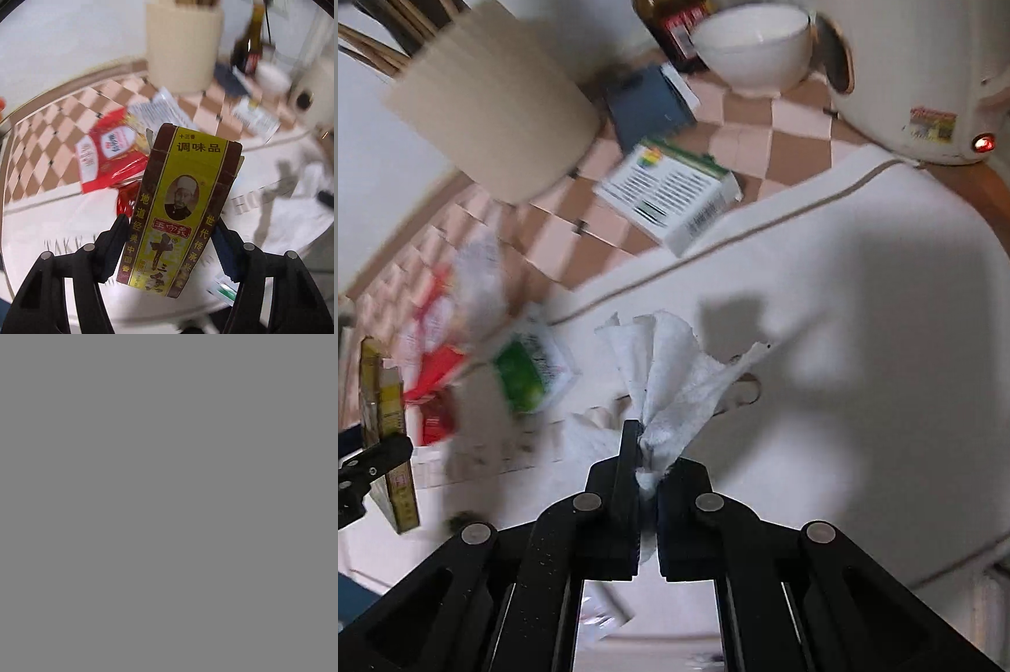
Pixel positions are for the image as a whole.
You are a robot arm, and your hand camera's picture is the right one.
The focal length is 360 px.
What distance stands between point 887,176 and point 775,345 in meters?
0.125

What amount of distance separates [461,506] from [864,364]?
288mm

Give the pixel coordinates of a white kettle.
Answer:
[929,45]

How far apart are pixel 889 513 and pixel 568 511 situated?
13.4 centimetres

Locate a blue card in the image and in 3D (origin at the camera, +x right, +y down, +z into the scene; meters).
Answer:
(647, 104), at (-0.021, -0.210, 0.275)

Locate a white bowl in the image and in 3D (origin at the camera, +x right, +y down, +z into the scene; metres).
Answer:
[755,45], at (0.064, -0.215, 0.194)

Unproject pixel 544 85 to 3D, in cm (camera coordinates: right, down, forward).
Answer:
(-10.5, -21.4, 23.5)

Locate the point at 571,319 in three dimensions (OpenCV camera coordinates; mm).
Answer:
(-68, -11, 230)

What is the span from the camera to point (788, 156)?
7.90 inches

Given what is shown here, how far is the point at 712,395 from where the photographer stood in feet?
0.322

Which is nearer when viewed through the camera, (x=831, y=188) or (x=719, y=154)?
(x=831, y=188)

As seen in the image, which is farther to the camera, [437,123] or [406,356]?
[406,356]

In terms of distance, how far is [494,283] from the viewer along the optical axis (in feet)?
0.931

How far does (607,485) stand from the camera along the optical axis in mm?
84

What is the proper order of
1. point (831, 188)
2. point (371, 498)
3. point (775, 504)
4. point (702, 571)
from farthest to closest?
1. point (371, 498)
2. point (831, 188)
3. point (775, 504)
4. point (702, 571)

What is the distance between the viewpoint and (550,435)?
0.207 meters

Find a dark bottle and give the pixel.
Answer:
(667, 3)

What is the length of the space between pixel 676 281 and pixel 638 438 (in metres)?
0.122

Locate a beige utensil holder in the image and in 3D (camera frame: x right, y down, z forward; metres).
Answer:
(498,119), at (-0.140, -0.179, 0.227)

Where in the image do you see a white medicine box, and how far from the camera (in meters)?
(671,195), 0.202 meters

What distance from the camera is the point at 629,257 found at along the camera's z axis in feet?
0.744

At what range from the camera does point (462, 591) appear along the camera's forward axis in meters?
0.042

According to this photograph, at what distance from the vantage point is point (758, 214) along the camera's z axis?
0.196 metres
